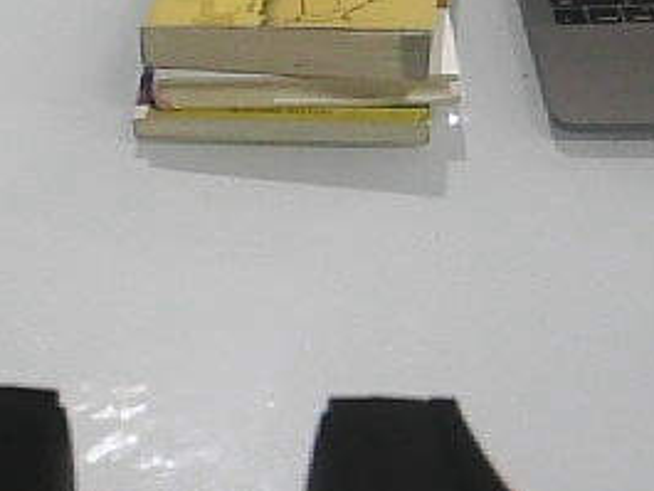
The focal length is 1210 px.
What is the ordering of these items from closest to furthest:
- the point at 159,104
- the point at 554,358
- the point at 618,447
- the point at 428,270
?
the point at 618,447 < the point at 554,358 < the point at 428,270 < the point at 159,104

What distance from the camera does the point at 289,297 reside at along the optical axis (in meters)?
0.542

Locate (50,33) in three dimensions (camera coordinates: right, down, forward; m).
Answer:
(-0.162, -0.125, 0.697)

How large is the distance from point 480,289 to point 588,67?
0.570ft

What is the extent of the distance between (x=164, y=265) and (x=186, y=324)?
39 millimetres

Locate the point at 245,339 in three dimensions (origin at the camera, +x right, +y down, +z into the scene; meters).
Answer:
(-0.035, 0.040, 0.522)

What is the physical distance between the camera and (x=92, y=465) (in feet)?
1.552

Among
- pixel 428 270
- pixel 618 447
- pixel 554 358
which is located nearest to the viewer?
pixel 618 447

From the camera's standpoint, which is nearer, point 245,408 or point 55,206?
point 245,408

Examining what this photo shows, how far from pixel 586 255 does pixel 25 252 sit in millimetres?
258

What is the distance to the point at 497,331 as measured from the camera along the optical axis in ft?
1.738

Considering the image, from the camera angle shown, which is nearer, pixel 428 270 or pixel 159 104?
pixel 428 270

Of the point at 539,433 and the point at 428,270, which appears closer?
the point at 539,433

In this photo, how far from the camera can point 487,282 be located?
1.812 feet

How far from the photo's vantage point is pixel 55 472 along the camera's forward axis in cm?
10.1

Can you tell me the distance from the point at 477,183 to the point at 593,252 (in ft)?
0.221

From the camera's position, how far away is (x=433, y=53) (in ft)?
2.016

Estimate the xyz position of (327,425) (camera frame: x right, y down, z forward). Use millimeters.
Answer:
(0, 16, 111)

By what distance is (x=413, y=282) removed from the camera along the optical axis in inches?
21.70

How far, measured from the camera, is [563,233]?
576 mm

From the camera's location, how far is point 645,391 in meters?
0.508

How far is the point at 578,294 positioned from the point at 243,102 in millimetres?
189
